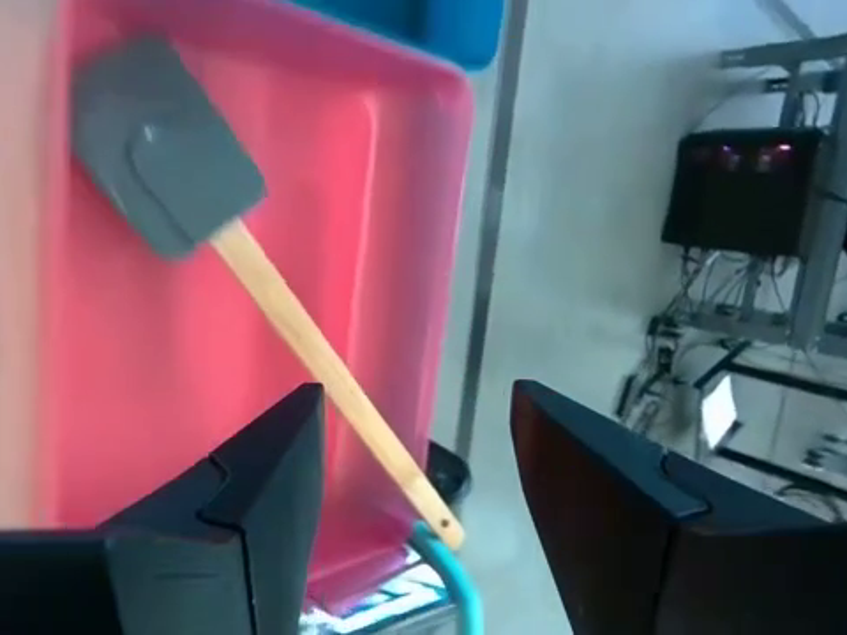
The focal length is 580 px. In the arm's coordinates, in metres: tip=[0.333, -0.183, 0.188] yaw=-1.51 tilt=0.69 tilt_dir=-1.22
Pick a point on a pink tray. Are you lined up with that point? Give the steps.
Pink tray: at (168, 360)
Spot straight below the gripper: (128, 292)
Error right in the image ≈ 0.017 m
Error up in the image ≈ -0.036 m
Image right, in the arm's axes = (cos(yaw), sin(yaw)) = (cos(-1.51), sin(-1.51)) = (0.061, -0.998)
Image up, in the arm's axes = (-sin(yaw), cos(yaw)) = (0.998, 0.061)
Move = error right × image right + error up × image up = 0.017 × (0.061, -0.998) + (-0.036) × (0.998, 0.061) = (-0.035, -0.019) m
Target = tip + move = (0.333, -0.183) + (-0.035, -0.019) = (0.298, -0.202) m
Distance to move = √((-0.035)² + (-0.019)²) = 0.040 m
Lined up (within 0.02 m)? 0.040 ≥ 0.02, so no
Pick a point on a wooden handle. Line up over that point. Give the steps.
Wooden handle: at (233, 240)
Spot straight below the gripper: (128, 292)
Error right in the image ≈ 0.038 m
Error up in the image ≈ 0.024 m
Image right, in the arm's axes = (cos(yaw), sin(yaw)) = (cos(-1.51), sin(-1.51)) = (0.061, -0.998)
Image up, in the arm's axes = (-sin(yaw), cos(yaw)) = (0.998, 0.061)
Move = error right × image right + error up × image up = 0.038 × (0.061, -0.998) + 0.024 × (0.998, 0.061) = (0.026, -0.036) m
Target = tip + move = (0.333, -0.183) + (0.026, -0.036) = (0.359, -0.219) m
Distance to move = √(0.026² + (-0.036)²) = 0.044 m
Lined up already (within 0.02 m)? 0.044 ≥ 0.02, so no
